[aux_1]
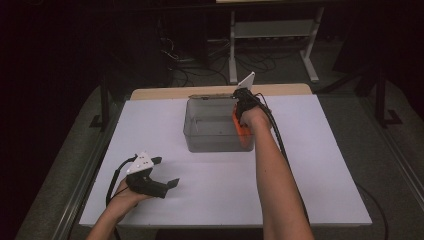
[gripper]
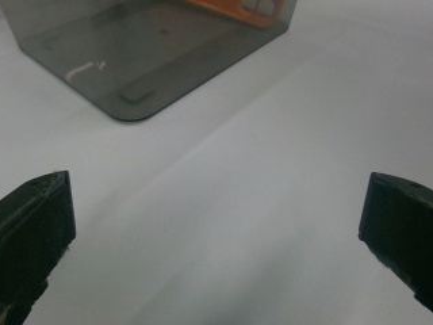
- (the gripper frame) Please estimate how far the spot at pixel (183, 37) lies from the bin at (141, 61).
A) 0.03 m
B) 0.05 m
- A
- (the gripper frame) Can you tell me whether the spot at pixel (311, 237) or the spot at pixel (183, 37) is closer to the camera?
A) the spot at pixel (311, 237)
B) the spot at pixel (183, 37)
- A
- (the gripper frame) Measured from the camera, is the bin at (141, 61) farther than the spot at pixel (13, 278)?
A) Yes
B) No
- A
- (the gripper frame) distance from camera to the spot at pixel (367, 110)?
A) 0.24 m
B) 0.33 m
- A
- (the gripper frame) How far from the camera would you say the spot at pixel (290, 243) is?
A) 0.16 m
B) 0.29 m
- A
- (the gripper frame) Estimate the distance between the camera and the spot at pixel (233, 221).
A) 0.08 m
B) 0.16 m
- B
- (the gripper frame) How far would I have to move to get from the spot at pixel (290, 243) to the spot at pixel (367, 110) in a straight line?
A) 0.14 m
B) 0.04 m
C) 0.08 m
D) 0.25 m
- A
